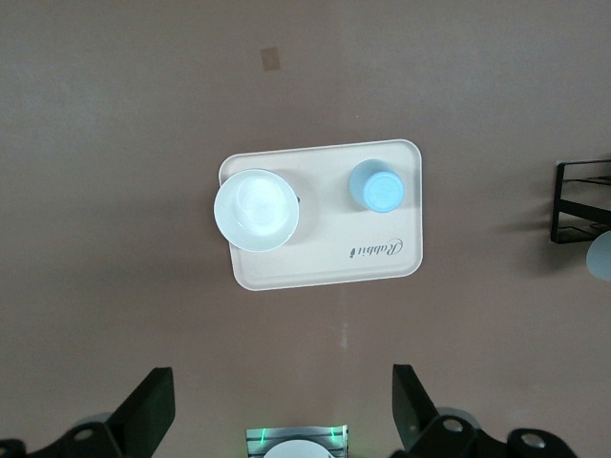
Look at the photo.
[request] distance from the light blue cup located at (376, 188) to the white tray located at (342, 242)?
[A] 43.7 centimetres
[B] 24.4 centimetres
[C] 13.7 centimetres
[reply] C
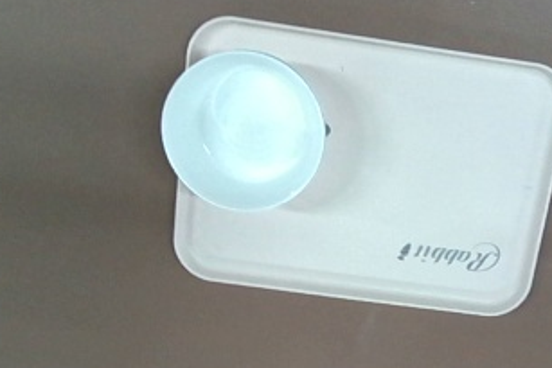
[request] distance from the white bowl-like cup located at (241, 121) to the white tray located at (421, 210)?
[A] 27.7 centimetres
[B] 16.5 centimetres
[reply] B
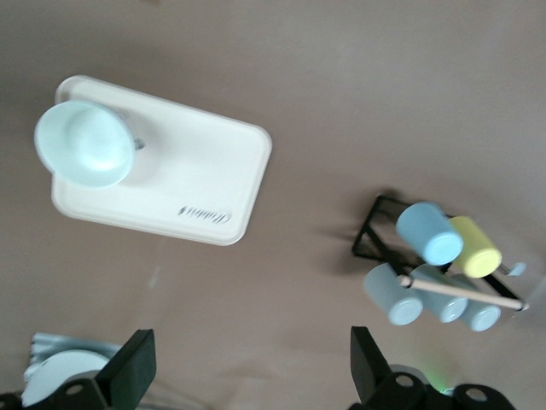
[request] distance from the white bowl-like cup located at (84, 143) to the white tray located at (190, 188)?
[A] 16.6 centimetres
[B] 6.4 centimetres
[C] 10.3 centimetres
[reply] A
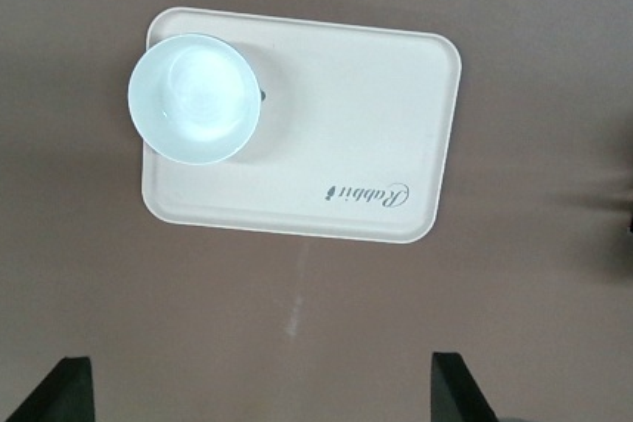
[request] distance from the white bowl-like cup located at (194, 98) to the white tray located at (344, 157)?
[A] 3.2 centimetres
[B] 9.5 centimetres
[C] 5.5 centimetres
[D] 16.3 centimetres
[reply] D
